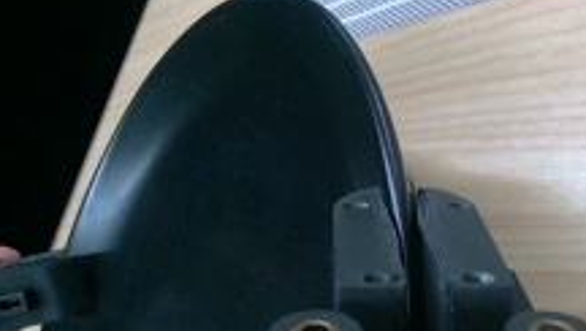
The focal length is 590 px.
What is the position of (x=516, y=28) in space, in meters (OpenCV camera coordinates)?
(0.075, -0.046, 0.195)

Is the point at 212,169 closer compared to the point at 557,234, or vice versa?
the point at 557,234

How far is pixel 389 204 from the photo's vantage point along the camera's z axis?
11.2 centimetres

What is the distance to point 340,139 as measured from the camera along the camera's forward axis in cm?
16.8

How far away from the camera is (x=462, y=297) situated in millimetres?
74

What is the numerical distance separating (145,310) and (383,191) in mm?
138

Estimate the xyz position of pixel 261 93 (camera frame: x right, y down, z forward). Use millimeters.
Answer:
(-10, -24, 204)

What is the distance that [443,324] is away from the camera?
76 millimetres

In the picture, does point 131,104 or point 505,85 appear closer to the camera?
point 505,85

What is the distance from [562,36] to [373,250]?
0.419 feet

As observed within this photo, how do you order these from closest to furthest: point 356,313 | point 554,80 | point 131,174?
point 356,313 → point 554,80 → point 131,174

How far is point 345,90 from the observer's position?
16.4 centimetres

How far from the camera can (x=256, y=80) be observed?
207 mm

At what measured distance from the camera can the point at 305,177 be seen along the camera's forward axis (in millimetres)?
180

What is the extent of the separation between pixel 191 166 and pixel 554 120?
13.3cm

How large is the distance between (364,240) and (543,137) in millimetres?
103

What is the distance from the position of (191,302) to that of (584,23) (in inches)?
6.19

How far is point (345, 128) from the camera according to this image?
0.165 metres

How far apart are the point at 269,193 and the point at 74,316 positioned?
4.25 inches

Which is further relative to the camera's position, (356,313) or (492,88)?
(492,88)

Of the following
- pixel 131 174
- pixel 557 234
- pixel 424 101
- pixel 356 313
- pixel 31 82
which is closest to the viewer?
pixel 356 313

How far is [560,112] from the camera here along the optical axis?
16.8cm

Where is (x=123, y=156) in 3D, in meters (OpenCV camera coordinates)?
(-0.072, -0.004, 0.263)
